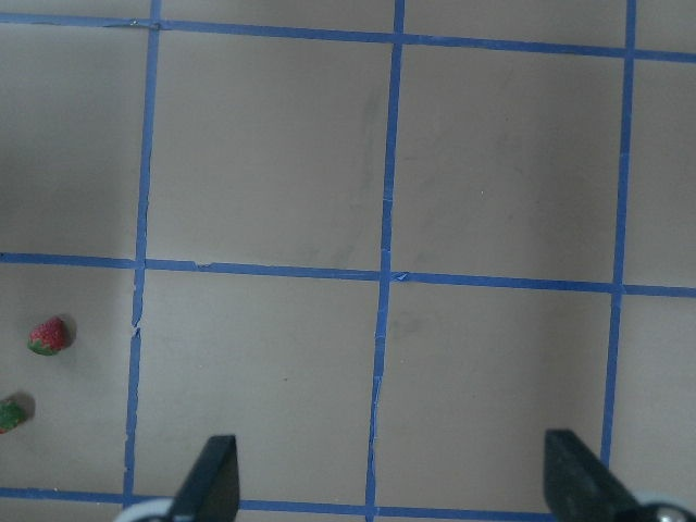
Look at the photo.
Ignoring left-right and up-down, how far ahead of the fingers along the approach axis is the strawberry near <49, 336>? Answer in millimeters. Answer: 309 mm.
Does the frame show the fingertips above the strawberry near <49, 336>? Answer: No.
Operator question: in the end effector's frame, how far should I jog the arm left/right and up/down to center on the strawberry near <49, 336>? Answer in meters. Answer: Shift 0.299 m to the left and 0.045 m down.
